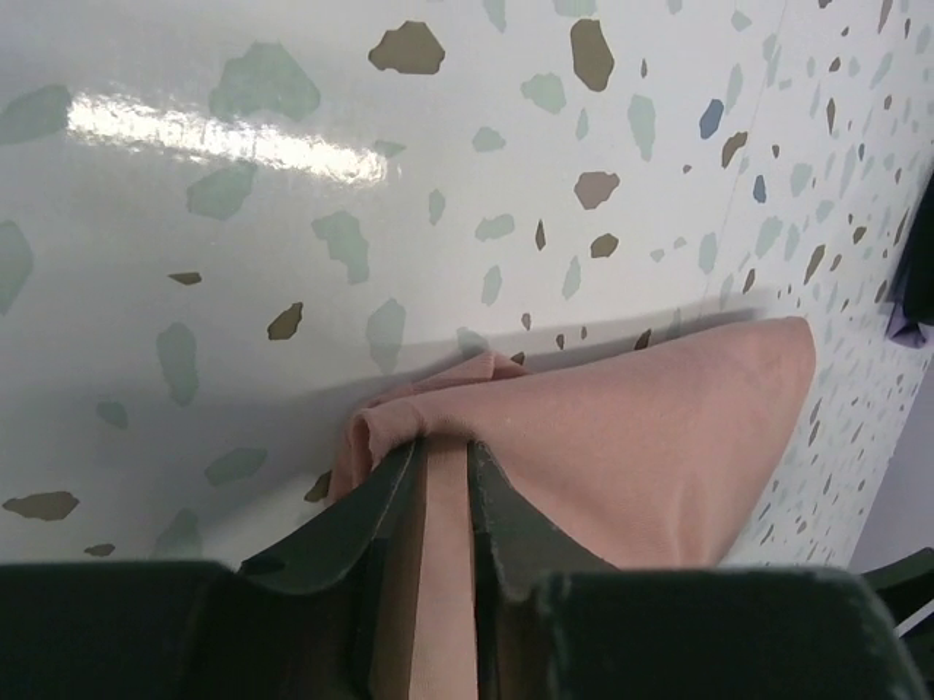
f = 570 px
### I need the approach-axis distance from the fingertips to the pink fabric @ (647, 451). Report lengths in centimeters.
2.8

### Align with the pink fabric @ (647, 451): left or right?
right

